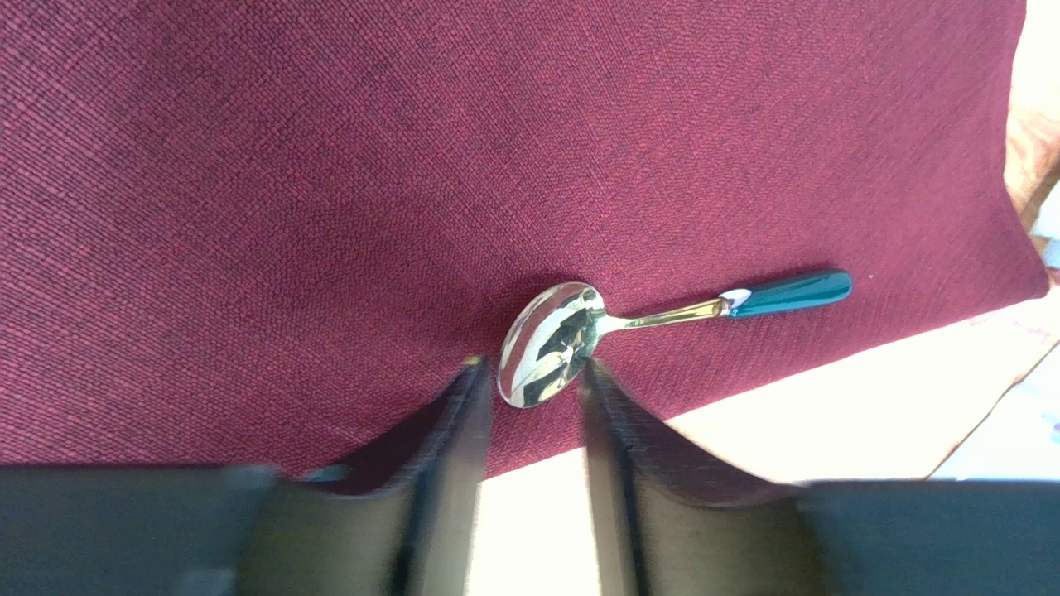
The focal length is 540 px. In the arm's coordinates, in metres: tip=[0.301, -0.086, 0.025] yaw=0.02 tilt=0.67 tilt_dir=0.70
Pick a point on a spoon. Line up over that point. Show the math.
Spoon: pixel (565, 321)
Where the gripper would land: (526, 364)
Error right in the image ≈ 0.014 m
Error up in the image ≈ 0.009 m
Image right, in the arm's axes = (cos(yaw), sin(yaw)) = (cos(0.02), sin(0.02)) = (1.000, 0.020)
Image up, in the arm's axes = (-sin(yaw), cos(yaw)) = (-0.020, 1.000)
Move = error right × image right + error up × image up = 0.014 × (1.000, 0.020) + 0.009 × (-0.020, 1.000) = (0.014, 0.009) m
Target = tip + move = (0.301, -0.086) + (0.014, 0.009) = (0.315, -0.077) m
Distance to move = √(0.014² + 0.009²) = 0.017 m
Lined up already (within 0.02 m)? 0.017 < 0.02, so yes
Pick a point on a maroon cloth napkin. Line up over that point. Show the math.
Maroon cloth napkin: pixel (315, 176)
Where the gripper would land: (526, 364)
Error right in the image ≈ -0.045 m
Error up in the image ≈ 0.057 m
Image right, in the arm's axes = (cos(yaw), sin(yaw)) = (cos(0.02), sin(0.02)) = (1.000, 0.020)
Image up, in the arm's axes = (-sin(yaw), cos(yaw)) = (-0.020, 1.000)
Move = error right × image right + error up × image up = -0.045 × (1.000, 0.020) + 0.057 × (-0.020, 1.000) = (-0.046, 0.056) m
Target = tip + move = (0.301, -0.086) + (-0.046, 0.056) = (0.255, -0.030) m
Distance to move = √((-0.046)² + 0.056²) = 0.072 m
Lined up already (within 0.02 m)? 0.072 ≥ 0.02, so no
